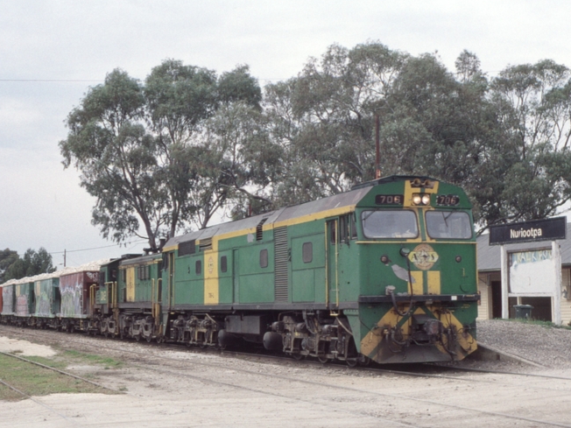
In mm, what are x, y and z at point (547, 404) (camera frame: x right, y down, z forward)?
(3510, 2555, 10568)

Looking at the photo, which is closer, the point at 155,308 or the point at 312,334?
the point at 312,334

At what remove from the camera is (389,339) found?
1478 cm

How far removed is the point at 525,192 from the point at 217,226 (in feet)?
92.9

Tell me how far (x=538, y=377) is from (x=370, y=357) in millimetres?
2978

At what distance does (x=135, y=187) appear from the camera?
162ft

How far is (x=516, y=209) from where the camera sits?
46842 millimetres

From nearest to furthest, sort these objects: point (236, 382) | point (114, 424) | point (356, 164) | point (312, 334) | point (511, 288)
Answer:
point (114, 424), point (236, 382), point (312, 334), point (511, 288), point (356, 164)

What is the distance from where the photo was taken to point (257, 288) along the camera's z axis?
18.8 meters

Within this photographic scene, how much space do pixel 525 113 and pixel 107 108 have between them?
26799 mm

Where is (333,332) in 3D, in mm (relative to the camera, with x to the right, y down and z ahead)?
(985, 2441, 16224)

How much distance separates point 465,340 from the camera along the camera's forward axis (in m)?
15.4

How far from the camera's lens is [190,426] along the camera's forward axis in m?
8.90

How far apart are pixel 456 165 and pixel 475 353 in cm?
2946

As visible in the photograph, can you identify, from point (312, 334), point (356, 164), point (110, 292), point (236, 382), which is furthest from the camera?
point (356, 164)

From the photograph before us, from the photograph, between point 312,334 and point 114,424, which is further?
point 312,334

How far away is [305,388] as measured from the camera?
42.4ft

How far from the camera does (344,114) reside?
46.2 metres

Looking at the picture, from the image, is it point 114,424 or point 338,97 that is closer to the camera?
point 114,424

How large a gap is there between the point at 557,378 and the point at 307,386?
4358 millimetres

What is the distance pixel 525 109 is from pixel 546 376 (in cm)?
3967

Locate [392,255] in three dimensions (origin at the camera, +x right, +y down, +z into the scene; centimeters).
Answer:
(204, 78, 1501)

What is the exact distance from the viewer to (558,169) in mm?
46341
